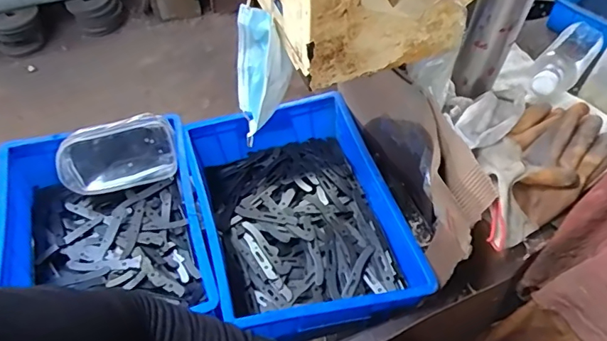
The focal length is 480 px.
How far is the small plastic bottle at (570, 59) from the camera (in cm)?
73.7
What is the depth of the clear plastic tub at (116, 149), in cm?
86.4
